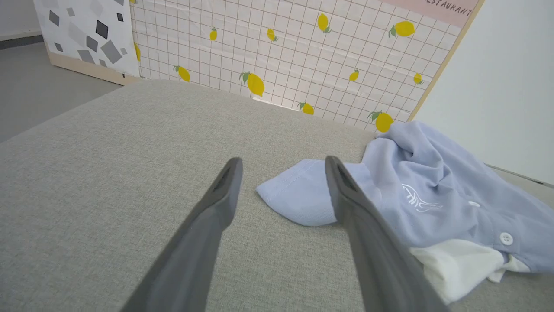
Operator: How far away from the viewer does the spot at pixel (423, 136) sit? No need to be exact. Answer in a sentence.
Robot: The z-distance from the camera to the spot at pixel (423, 136) is 32 cm.
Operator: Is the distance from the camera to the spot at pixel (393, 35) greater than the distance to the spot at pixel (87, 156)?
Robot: Yep
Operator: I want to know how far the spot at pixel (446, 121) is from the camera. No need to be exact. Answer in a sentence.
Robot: The z-distance from the camera to the spot at pixel (446, 121) is 105 cm.
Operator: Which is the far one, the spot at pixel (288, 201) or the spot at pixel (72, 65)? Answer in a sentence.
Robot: Between the spot at pixel (288, 201) and the spot at pixel (72, 65), the more distant from the lens is the spot at pixel (72, 65).
